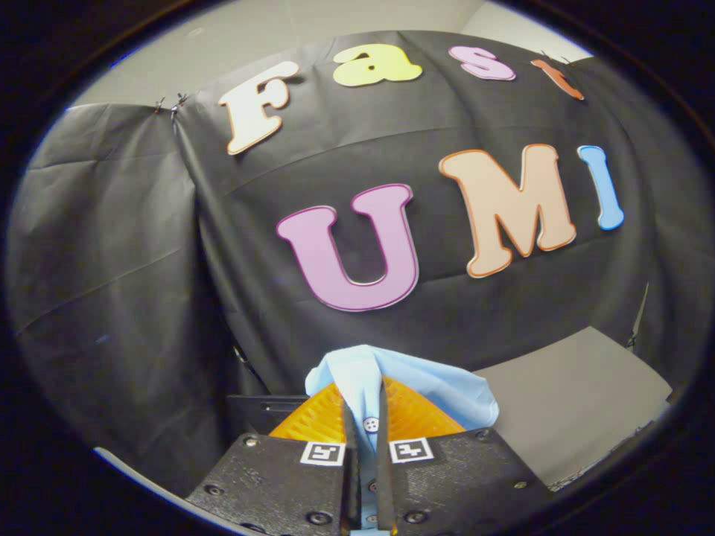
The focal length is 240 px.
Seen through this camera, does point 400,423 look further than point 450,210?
No

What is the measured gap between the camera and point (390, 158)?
444 millimetres

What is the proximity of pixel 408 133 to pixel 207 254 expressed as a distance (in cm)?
58.6

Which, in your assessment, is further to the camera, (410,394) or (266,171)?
(266,171)

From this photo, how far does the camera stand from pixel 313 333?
607 mm

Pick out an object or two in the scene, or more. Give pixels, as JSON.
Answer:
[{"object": "light blue shirt", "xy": [439, 386]}]

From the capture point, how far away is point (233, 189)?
0.54 metres

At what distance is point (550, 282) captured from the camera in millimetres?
460

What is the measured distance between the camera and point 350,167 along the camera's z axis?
1.527ft

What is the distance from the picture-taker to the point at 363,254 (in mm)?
519

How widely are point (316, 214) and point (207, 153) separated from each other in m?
0.42

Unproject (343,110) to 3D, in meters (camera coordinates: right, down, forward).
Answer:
(-0.036, -0.406, 0.437)

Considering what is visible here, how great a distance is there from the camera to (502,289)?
1.598 ft

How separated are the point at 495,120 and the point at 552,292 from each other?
0.50 metres

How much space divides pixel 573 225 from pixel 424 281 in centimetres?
42.7

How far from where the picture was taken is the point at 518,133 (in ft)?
1.26

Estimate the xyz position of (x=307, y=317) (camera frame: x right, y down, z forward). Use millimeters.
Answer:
(-126, 143, 597)

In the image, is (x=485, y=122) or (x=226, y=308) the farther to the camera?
(x=226, y=308)
